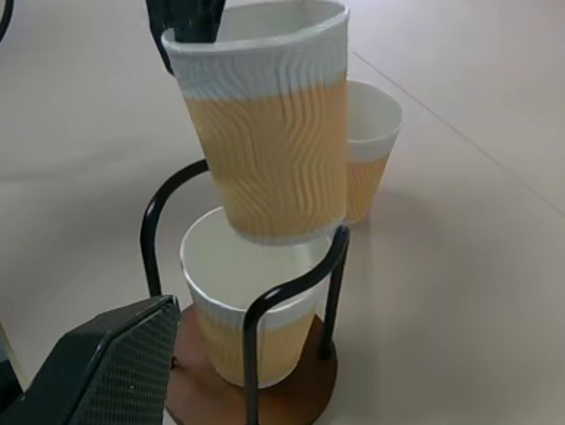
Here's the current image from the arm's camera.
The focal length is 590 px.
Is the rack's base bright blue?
No, the rack's base is brown.
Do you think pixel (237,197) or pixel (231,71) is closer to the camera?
Pixel (231,71).
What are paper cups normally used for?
Holding drinks
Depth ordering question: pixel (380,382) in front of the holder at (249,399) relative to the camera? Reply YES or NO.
NO.
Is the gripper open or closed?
The gripper's fingers are apart, with one inside the raised cup, so it looks open.
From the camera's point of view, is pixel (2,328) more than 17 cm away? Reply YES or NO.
YES.
